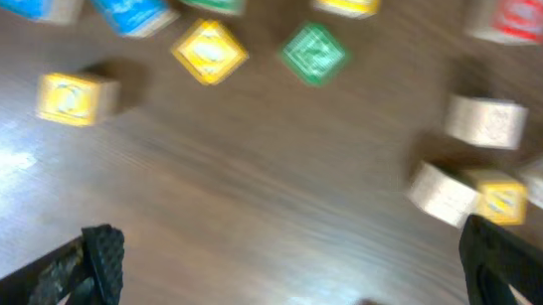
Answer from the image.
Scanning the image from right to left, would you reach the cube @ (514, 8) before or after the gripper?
before
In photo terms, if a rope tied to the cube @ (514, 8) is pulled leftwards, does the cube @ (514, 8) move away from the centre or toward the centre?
toward the centre
